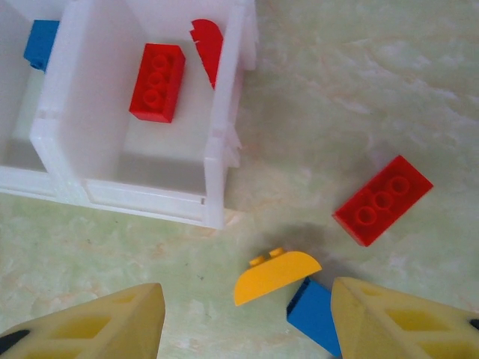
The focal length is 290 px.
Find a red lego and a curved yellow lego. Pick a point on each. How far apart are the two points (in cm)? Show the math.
Red lego: at (383, 200), depth ≈ 20.8 cm
Curved yellow lego: at (275, 275), depth ≈ 19.8 cm
Gap in the image plane ≈ 9.3 cm
Depth gap = 20.8 - 19.8 = 1.0 cm
Total distance = √(gap in the image plane² + depth gap²) = √(9.3² + 1.0²) = 9.4 cm
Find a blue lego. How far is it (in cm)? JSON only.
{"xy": [314, 314], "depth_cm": 19.0}
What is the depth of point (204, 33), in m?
0.236
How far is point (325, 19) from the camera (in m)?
0.261
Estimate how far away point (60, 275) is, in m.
0.254
